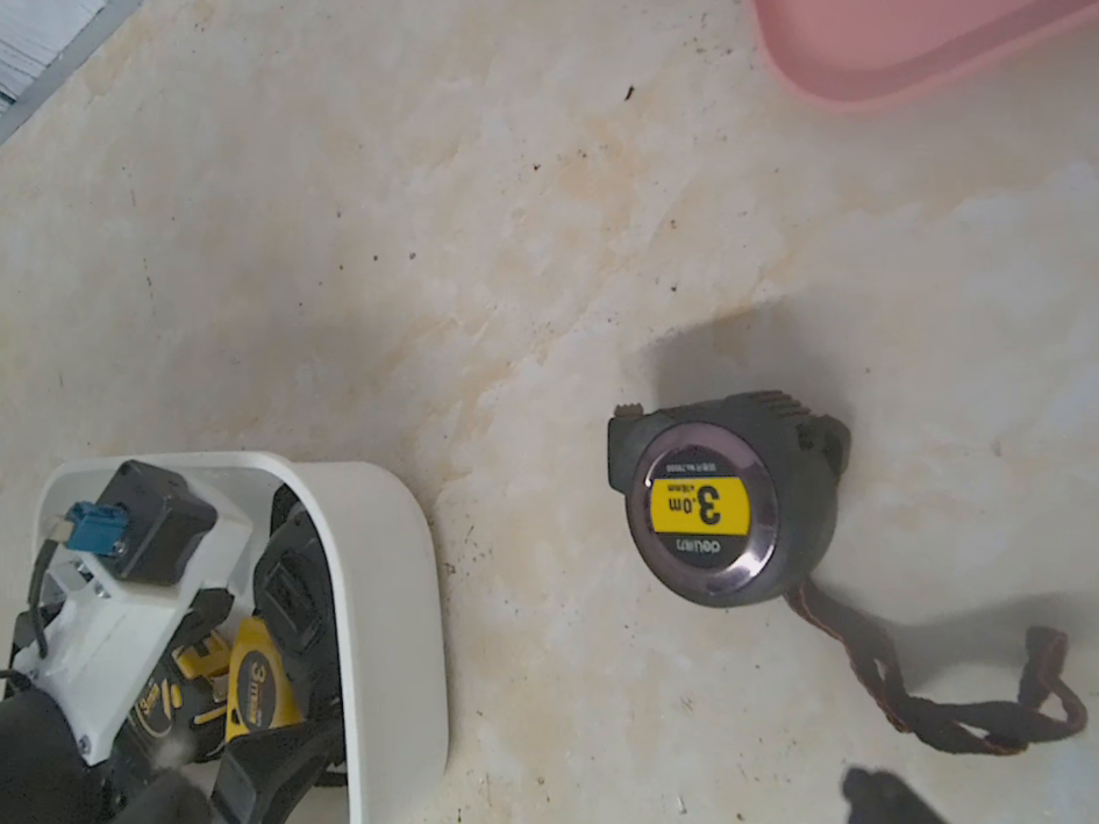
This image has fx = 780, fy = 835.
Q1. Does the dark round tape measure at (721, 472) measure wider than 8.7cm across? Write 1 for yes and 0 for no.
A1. 0

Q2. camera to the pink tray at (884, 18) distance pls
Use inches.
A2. Approximately 9.2in.

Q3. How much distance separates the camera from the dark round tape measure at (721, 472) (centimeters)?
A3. That's 22.6cm.

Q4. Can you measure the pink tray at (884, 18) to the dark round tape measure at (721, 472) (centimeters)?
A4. About 13.5cm, straight-line.

